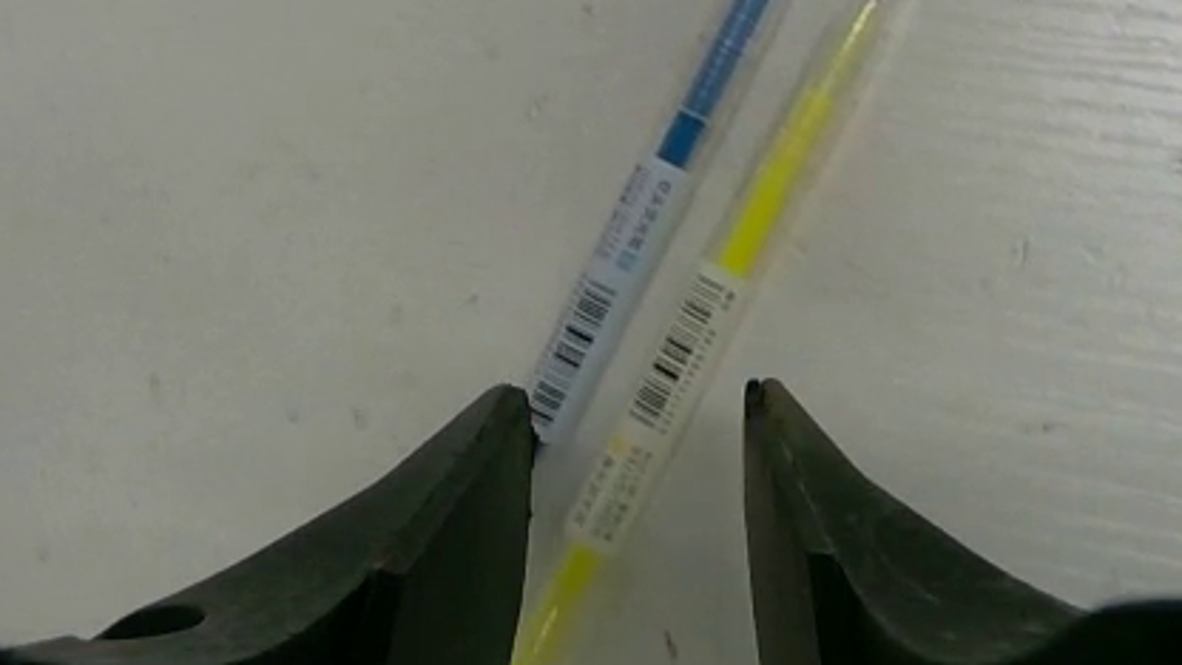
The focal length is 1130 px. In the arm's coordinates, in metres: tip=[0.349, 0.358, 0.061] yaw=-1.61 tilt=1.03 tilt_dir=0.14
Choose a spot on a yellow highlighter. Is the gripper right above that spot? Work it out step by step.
Yellow highlighter: at (691, 345)
Going straight down, the gripper lands at: (689, 406)
Error right in the picture ~ 0.000 m
Error up in the picture ~ 0.009 m
Picture right, in the arm's axes = (cos(yaw), sin(yaw)) = (cos(-1.61), sin(-1.61)) = (-0.039, -0.999)
Picture up, in the arm's axes = (-sin(yaw), cos(yaw)) = (0.999, -0.039)
Move = error right * picture right + error up * picture up = 0.000 * (-0.039, -0.999) + 0.009 * (0.999, -0.039) = (0.009, 0.000) m
New position = tip + move = (0.349, 0.358) + (0.009, 0.000) = (0.358, 0.358) m
Distance to move = sqrt(0.009**2 + 0.000**2) = 0.009 m
Lined up (within 0.02 m)? 0.009 < 0.02, so yes
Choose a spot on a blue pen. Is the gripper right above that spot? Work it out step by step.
Blue pen: at (654, 197)
Going straight down, the gripper lands at: (689, 406)
Error right in the picture ~ -0.006 m
Error up in the picture ~ 0.033 m
Picture right, in the arm's axes = (cos(yaw), sin(yaw)) = (cos(-1.61), sin(-1.61)) = (-0.039, -0.999)
Picture up, in the arm's axes = (-sin(yaw), cos(yaw)) = (0.999, -0.039)
Move = error right * picture right + error up * picture up = -0.006 * (-0.039, -0.999) + 0.033 * (0.999, -0.039) = (0.033, 0.005) m
New position = tip + move = (0.349, 0.358) + (0.033, 0.005) = (0.382, 0.363) m
Distance to move = sqrt(0.033**2 + 0.005**2) = 0.033 m
Lined up (within 0.02 m)? 0.033 >= 0.02, so no
